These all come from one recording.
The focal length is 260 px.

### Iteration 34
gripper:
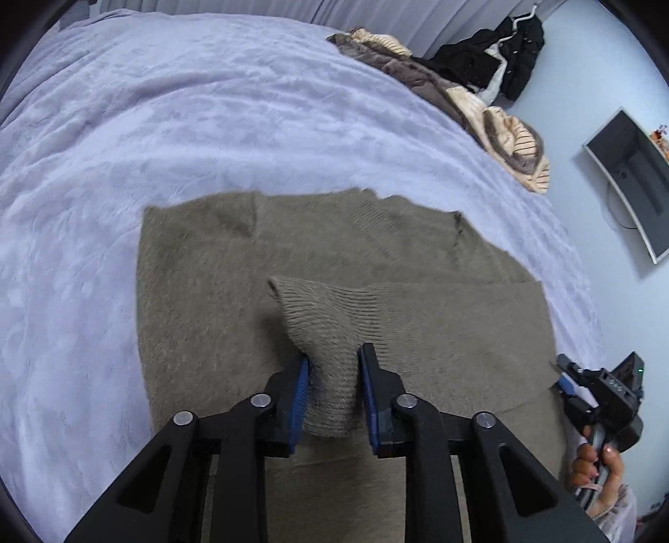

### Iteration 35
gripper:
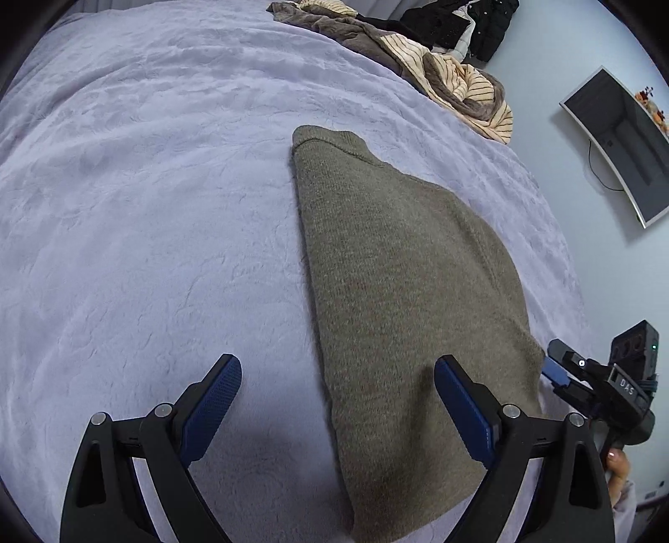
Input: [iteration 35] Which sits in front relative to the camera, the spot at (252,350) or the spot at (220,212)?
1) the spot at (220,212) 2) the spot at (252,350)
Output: 2
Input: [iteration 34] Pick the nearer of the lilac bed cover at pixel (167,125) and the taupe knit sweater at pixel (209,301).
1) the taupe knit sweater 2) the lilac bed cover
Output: 1
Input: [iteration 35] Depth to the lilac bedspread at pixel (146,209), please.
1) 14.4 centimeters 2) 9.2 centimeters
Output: 1
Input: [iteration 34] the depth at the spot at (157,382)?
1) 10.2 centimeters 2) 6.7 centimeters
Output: 1
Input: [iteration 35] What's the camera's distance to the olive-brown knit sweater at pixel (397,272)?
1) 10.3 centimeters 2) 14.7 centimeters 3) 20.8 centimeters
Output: 2
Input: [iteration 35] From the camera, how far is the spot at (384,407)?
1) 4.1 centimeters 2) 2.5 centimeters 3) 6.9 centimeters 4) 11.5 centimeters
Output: 4
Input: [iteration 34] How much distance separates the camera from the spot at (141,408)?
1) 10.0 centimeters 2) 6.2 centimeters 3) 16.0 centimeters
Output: 1
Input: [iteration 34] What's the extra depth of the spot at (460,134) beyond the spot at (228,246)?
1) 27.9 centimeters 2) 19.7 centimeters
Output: 1
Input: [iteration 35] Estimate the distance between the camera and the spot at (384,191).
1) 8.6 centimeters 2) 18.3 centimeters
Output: 2
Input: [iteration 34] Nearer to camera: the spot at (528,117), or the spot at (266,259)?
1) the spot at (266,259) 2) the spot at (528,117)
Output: 1
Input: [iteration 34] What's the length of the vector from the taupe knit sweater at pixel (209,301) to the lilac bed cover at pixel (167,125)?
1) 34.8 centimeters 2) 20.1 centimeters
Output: 2
